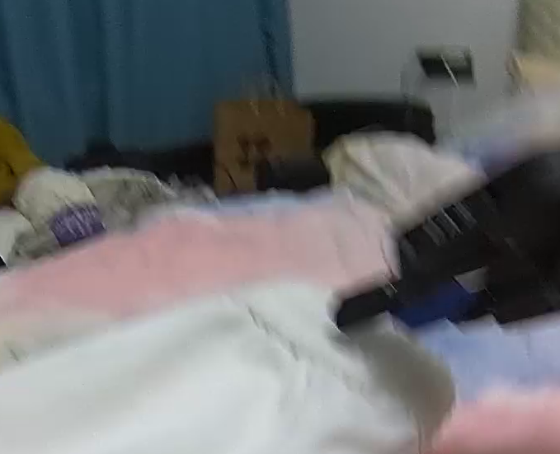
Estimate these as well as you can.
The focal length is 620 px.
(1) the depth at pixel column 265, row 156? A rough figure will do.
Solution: In camera coordinates, pixel column 265, row 156 has a depth of 6 ft.
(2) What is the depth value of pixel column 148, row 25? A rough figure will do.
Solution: From the viewpoint of this photo, pixel column 148, row 25 is 6 ft away.
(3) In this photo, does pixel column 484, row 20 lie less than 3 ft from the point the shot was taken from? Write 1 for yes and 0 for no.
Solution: 0
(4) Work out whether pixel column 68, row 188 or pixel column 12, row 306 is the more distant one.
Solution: Between pixel column 68, row 188 and pixel column 12, row 306, the greater distance from the camera belongs to pixel column 68, row 188.
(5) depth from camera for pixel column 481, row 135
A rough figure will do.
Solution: Judging by eye, pixel column 481, row 135 is 4 ft from the camera.
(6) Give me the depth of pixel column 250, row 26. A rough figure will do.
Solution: Pixel column 250, row 26 sits 7 ft from the camera.
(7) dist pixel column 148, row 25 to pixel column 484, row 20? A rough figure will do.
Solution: A straight line from pixel column 148, row 25 to pixel column 484, row 20 would be 3 ft long.
